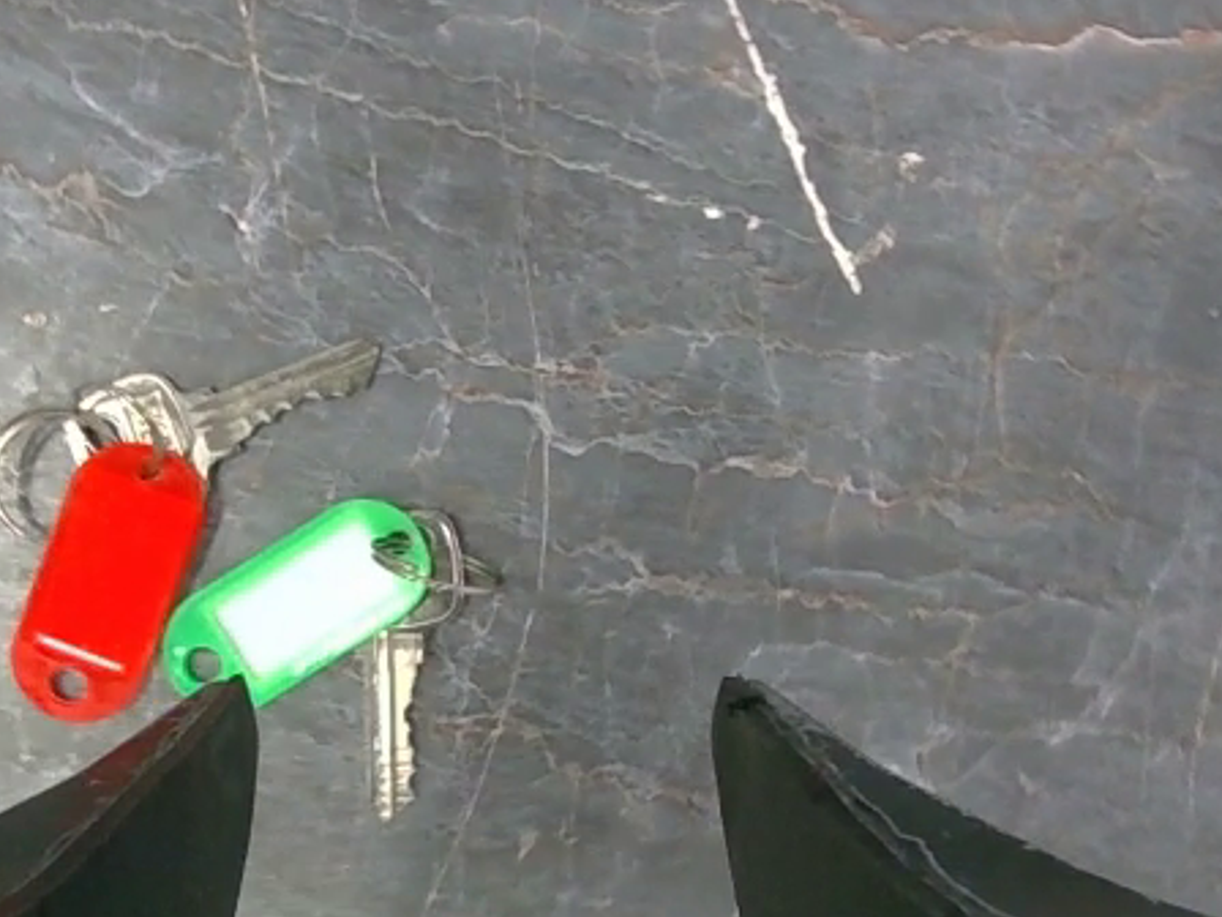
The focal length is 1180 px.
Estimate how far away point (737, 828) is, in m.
0.136
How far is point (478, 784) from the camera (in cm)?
20.3
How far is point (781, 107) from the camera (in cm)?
19.7
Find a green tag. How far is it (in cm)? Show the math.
Location: (304, 599)
Endpoints: (176, 685), (426, 528)
Span in pixels = √((426 − 176)² + (685 − 528)²) = 295 px
True span ≈ 5.0 cm
Depth = focal length × true span / span in pixels = 1180 × 5.0 / 295 = 20.0 cm
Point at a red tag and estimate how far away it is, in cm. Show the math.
Location: (107, 577)
Endpoints: (61, 718), (160, 449)
Span in pixels = √((160 − 61)² + (718 − 449)²) = 287 px
True span ≈ 4.8 cm
Depth = focal length × true span / span in pixels = 1180 × 4.8 / 287 = 19.7 cm
